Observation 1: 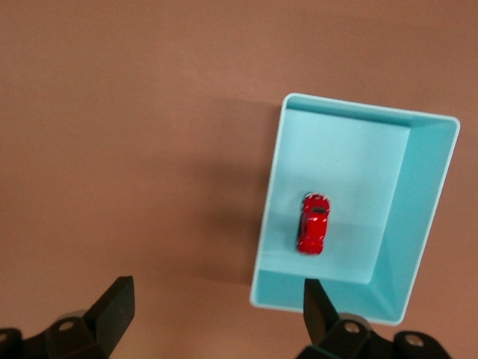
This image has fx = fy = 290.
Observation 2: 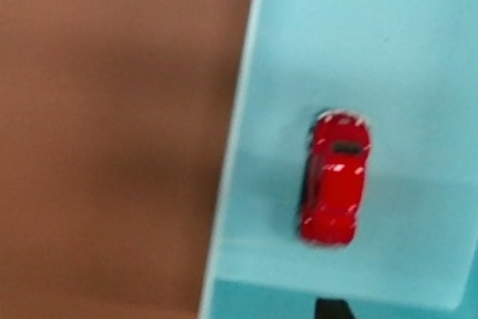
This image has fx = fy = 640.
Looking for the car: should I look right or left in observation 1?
Right
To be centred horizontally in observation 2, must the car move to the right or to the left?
Left
